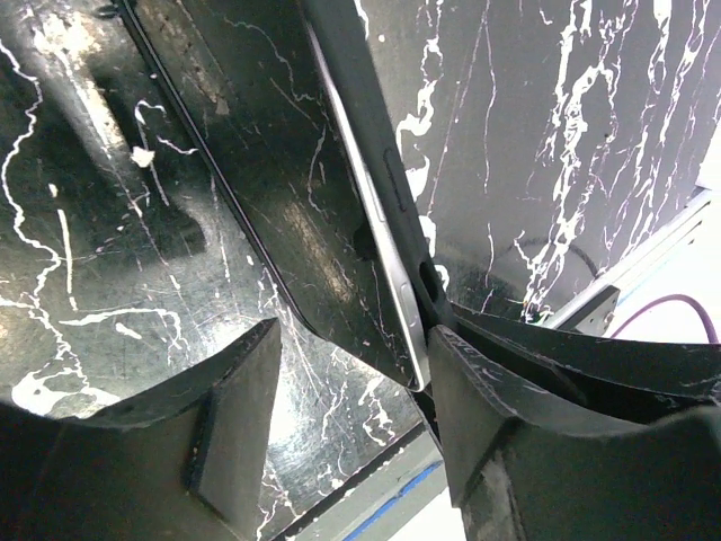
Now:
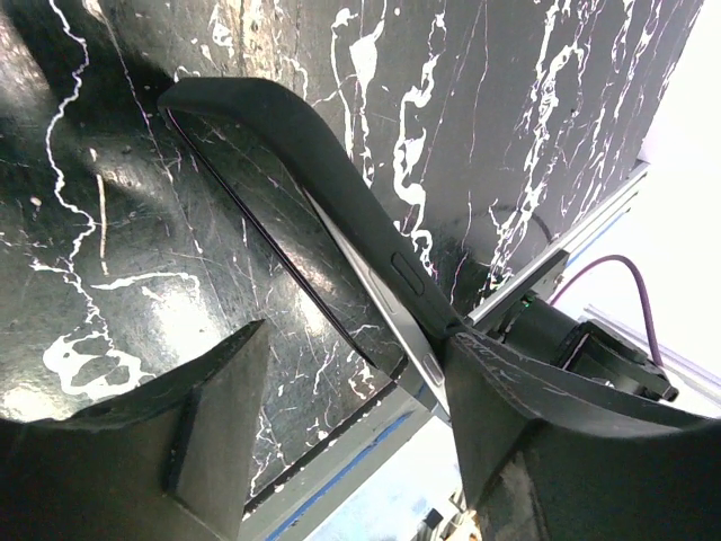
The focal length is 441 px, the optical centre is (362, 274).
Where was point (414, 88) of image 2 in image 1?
[409, 116]
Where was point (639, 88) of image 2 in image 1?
[688, 109]
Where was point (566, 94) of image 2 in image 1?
[596, 118]
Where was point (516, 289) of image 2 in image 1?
[558, 327]
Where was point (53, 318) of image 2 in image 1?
[20, 354]
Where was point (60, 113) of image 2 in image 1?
[15, 150]
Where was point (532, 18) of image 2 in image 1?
[544, 40]
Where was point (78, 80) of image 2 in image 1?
[32, 117]
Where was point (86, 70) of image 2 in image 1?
[40, 107]
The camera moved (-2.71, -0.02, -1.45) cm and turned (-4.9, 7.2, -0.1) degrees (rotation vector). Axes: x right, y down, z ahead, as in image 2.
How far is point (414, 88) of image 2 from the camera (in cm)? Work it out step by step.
Match in image 1: (409, 116)
Lens distortion: small
Corrected for the turn = (409, 116) rotated by (4.9, -7.2, 0.1) degrees = (354, 73)
Disparity in x = 354 - 414 = -60 px
Pixels from centre = 354 - 362 = -8 px
Depth = (focal length · move right - pixels from centre · move ahead) / disparity = (441 · (-2.71) - (-8) · (-1.45)) / (-60) = (-1195.11 - 11.6) / (-60) = -1206.71 / (-60) = 20.1 cm
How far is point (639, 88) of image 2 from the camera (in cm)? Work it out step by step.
Match in image 1: (688, 109)
Lens distortion: small
Corrected for the turn = (688, 109) rotated by (4.9, -7.2, 0.1) degrees = (619, 80)
Disparity in x = 619 - 639 = -20 px
Pixels from centre = 619 - 362 = 257 px
Depth = (focal length · move right - pixels from centre · move ahead) / disparity = (441 · (-2.71) - 257 · (-1.45)) / (-20) = (-1195.11 - (-372.65)) / (-20) = -822.46 / (-20) = 41.1 cm
